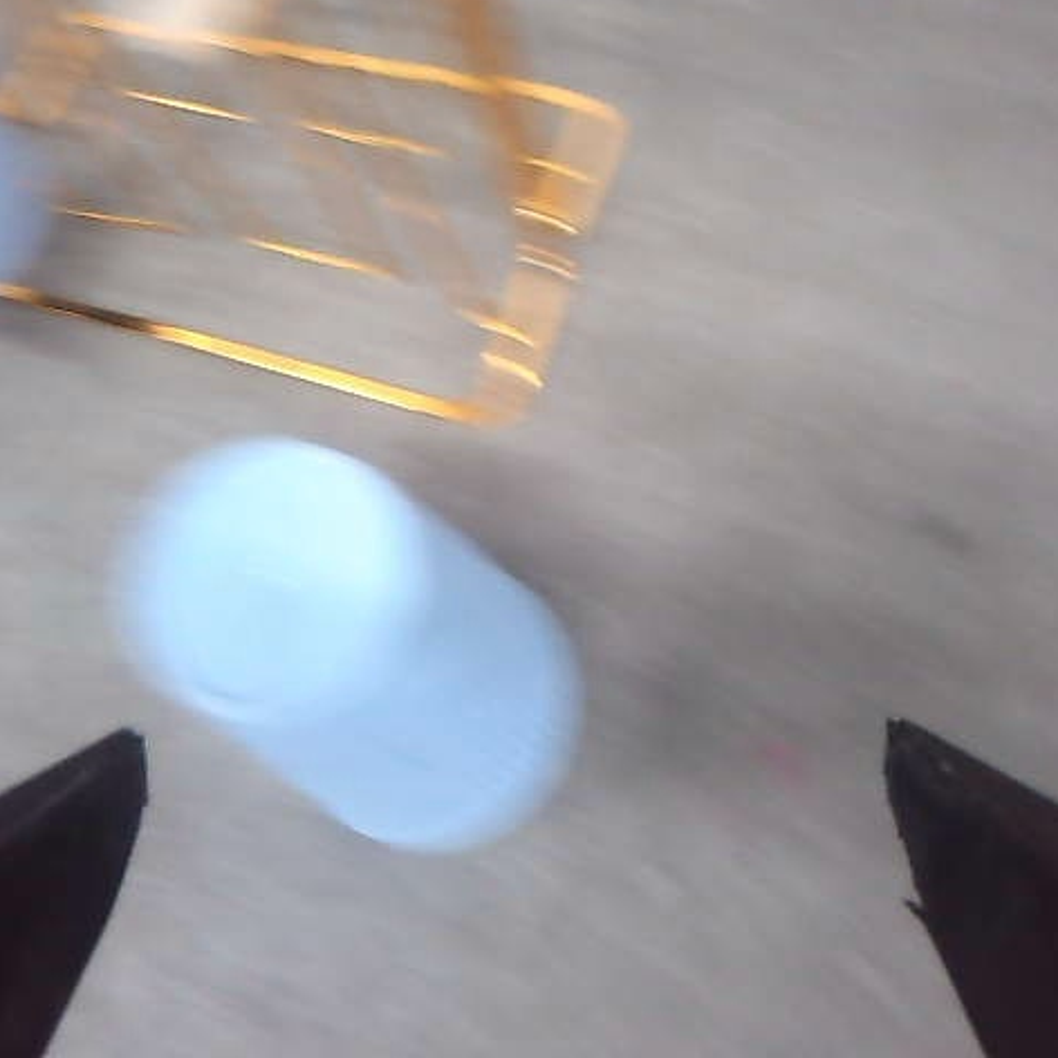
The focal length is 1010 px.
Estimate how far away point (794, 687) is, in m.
0.28
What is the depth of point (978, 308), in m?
0.31
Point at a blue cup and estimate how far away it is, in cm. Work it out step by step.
Location: (301, 604)
Endpoints: (267, 761), (442, 520)
Apparent size = √((442 − 267)² + (761 − 520)²) = 298 px
Real size ≈ 6.1 cm
Depth = focal length × real size / apparent size = 1010 × 6.1 / 298 = 20.7 cm
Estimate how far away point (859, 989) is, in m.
0.25
